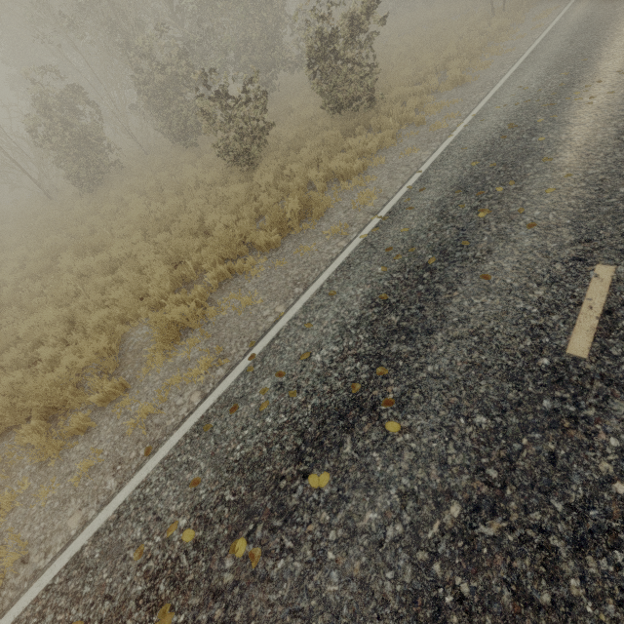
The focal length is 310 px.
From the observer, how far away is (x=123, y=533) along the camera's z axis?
137 inches

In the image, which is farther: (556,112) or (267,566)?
(556,112)

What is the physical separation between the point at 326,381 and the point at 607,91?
9.11 metres

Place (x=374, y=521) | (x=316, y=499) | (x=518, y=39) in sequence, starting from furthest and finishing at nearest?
1. (x=518, y=39)
2. (x=316, y=499)
3. (x=374, y=521)

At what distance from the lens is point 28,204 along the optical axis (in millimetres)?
19219

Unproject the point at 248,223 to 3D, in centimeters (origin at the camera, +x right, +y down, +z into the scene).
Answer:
(-158, -218, 770)

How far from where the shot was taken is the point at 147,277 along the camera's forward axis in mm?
8055

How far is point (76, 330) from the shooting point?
746 centimetres

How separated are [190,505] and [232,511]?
55 centimetres

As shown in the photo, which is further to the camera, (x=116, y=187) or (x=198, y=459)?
(x=116, y=187)

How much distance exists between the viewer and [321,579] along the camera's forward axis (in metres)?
2.62

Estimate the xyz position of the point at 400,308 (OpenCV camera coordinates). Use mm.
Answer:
(1258, -49, 4449)

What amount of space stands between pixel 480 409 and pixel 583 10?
58.4ft

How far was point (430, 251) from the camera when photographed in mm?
5109

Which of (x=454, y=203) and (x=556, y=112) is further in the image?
(x=556, y=112)

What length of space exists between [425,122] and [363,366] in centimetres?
893

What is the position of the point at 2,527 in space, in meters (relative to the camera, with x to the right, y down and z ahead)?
(-4.20, 2.93, 4.23)

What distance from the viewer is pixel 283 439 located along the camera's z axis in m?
3.63

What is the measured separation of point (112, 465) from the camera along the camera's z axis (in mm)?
4391

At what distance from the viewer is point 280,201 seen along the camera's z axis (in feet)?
29.7

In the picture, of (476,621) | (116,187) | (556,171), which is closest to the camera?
(476,621)

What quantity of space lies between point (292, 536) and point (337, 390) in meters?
1.55

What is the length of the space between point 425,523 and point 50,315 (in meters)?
8.95
